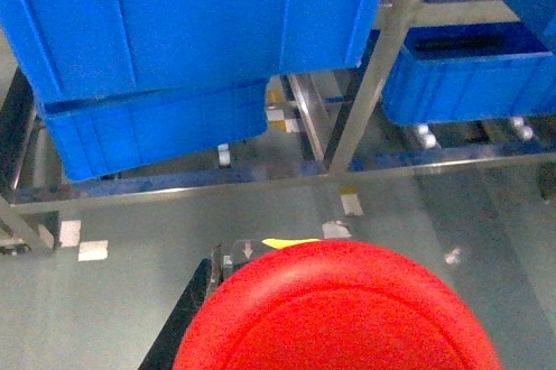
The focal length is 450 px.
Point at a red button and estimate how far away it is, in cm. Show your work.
Pixel: (341, 347)
Edge pixels: (184, 336), (488, 336)
Size in pixels = 488 − 184 = 304 px
Actual size ≈ 4.2 cm
Distance = focal length × actual size / size in pixels = 450 × 4.2 / 304 = 6.2 cm
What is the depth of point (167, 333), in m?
0.074
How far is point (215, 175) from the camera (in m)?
0.901
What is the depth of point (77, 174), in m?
0.853
